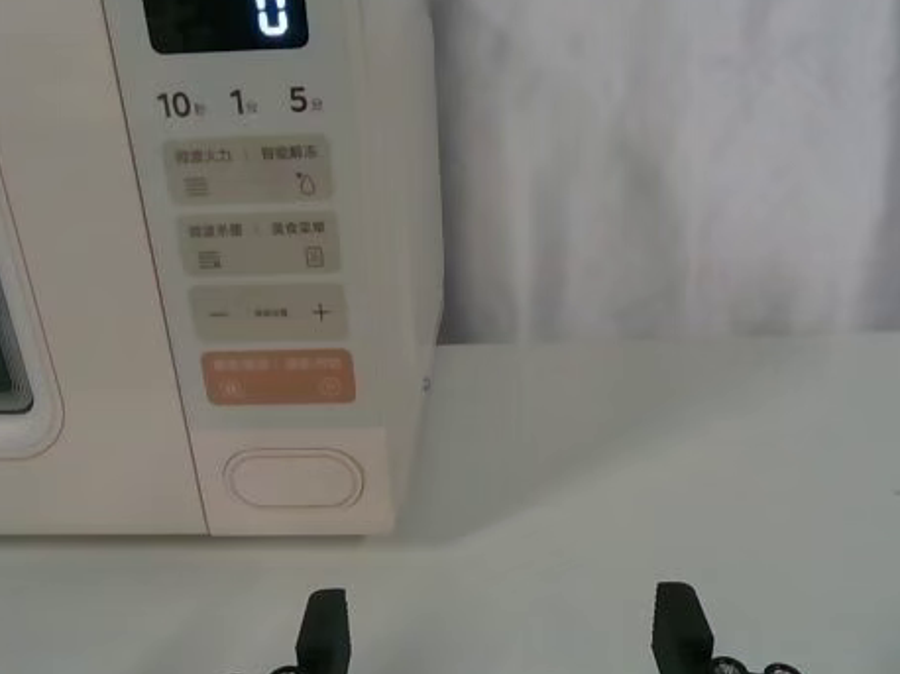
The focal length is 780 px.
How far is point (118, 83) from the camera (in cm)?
25.2
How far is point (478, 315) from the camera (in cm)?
61.1
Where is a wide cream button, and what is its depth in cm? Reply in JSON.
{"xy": [293, 480], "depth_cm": 31.5}
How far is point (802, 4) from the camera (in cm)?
52.0
